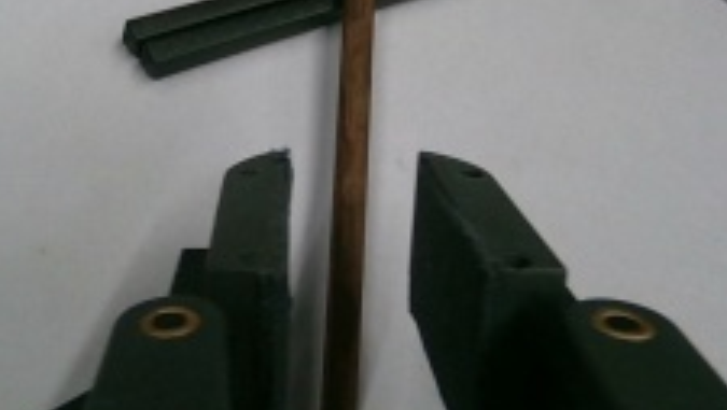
How far into the scene is pixel column 134, row 192, counting from the camera? Give it in inches.
Answer: 5
How far into the scene is pixel column 331, row 172, counting from the camera? Give it in inches.
Answer: 5
How far into the scene is pixel column 634, row 334, counting from the camera? Give it in inches.
Answer: 3
How far into the scene is pixel column 602, row 266, counting from the camera? Give it in inches.
Answer: 6
How far into the scene is pixel column 502, row 85, counting from the camera? Give it in inches.
Answer: 6
How far into the scene is pixel column 108, row 69, counting from the camera? Give it in inches.
Answer: 5
What is the distance between the camera and pixel column 224, row 30? Give it in inches.
Answer: 6
